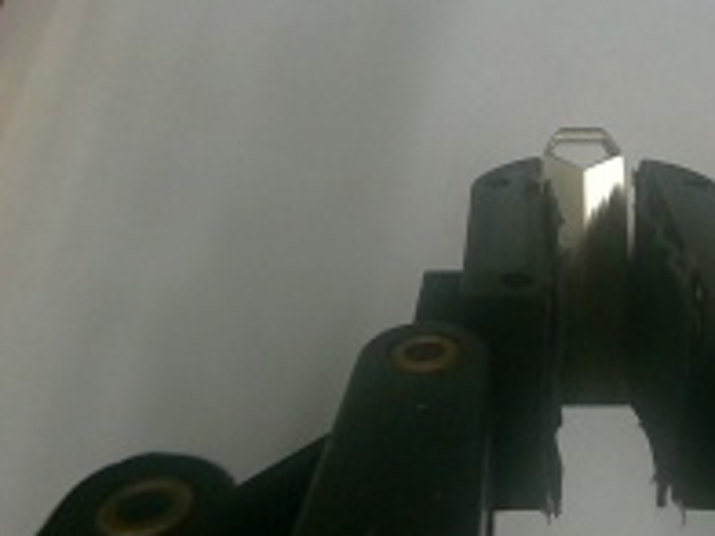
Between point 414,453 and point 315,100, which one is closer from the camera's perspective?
point 414,453

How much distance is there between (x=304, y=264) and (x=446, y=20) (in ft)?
0.253

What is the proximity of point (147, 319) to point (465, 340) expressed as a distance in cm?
15.4

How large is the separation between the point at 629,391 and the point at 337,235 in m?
0.127

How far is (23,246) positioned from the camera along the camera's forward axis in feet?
0.737

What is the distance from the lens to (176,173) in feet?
0.723

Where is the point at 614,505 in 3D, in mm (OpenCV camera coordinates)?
(60, 56, 182)

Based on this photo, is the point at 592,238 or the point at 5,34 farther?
the point at 5,34

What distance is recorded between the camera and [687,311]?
73 mm

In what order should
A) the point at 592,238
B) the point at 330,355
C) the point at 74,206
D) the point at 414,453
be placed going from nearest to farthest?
the point at 414,453
the point at 592,238
the point at 330,355
the point at 74,206

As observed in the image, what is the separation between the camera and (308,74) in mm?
219

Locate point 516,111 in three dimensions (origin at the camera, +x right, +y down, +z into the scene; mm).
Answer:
(42, -42, 206)

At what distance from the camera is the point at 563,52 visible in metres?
0.206

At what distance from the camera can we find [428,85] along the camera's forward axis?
8.33 inches

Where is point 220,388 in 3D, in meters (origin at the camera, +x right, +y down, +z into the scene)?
(-0.032, 0.029, 0.207)

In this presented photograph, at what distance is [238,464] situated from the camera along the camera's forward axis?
20.2 cm

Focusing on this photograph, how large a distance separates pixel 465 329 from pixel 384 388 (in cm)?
1.2

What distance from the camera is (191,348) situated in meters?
0.210

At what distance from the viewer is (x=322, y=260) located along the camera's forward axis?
20.8cm

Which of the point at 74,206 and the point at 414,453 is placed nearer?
the point at 414,453

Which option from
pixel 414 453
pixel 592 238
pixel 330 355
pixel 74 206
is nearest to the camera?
pixel 414 453

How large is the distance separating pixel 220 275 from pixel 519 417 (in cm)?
14.5
